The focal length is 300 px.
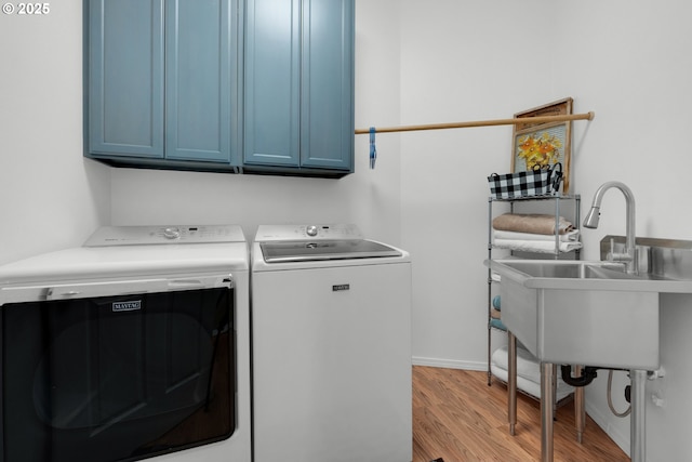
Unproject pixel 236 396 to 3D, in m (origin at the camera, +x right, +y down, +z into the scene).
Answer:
(-0.43, 0.65, 1.19)

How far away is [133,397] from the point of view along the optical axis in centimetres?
108

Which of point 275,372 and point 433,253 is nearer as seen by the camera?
point 275,372

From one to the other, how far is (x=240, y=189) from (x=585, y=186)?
2.10m

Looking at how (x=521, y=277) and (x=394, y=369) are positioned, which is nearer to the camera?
(x=521, y=277)

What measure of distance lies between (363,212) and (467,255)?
84 centimetres

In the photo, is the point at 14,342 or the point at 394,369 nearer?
the point at 14,342

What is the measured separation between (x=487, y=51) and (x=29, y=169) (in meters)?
2.72

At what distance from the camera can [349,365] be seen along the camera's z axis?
1326 mm

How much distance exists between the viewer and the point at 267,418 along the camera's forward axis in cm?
123

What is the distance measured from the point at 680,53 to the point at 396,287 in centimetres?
145

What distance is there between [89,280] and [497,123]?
81.4 inches

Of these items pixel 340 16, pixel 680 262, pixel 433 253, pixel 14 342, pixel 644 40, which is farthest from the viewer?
pixel 433 253

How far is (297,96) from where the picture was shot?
175cm

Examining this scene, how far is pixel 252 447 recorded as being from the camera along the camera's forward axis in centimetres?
126

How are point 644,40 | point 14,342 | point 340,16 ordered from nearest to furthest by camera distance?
point 14,342, point 644,40, point 340,16

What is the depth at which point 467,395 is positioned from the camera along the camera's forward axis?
195cm

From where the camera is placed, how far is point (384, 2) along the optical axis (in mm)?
2270

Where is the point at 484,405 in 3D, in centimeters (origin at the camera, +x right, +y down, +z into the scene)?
(84, 105, 184)

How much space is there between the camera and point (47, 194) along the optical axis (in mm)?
1288

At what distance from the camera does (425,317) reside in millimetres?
2365

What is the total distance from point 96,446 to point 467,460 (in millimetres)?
1511

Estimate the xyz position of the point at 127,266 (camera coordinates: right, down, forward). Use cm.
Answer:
(-75, 12, 105)
